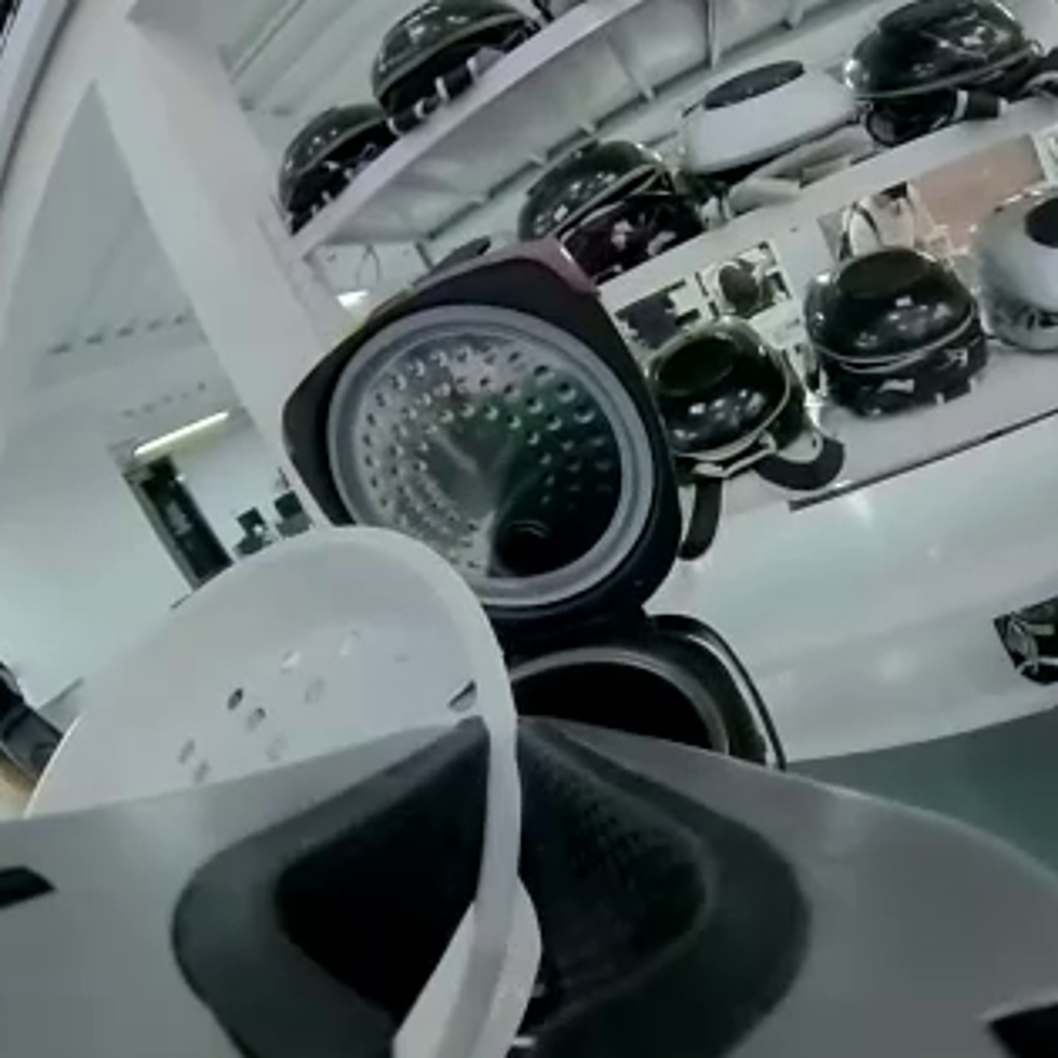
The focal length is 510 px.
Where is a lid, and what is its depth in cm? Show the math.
Location: (485, 421)
Edges: (394, 299), (595, 621)
Apparent size = √((595 - 394)² + (621 - 299)²) = 380 px
True size ≈ 27.0 cm
Depth = focal length · true size / apparent size = 510 · 27.0 / 380 = 36.2 cm
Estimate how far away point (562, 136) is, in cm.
117.3
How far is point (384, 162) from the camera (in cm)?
86.9
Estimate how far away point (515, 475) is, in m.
0.357
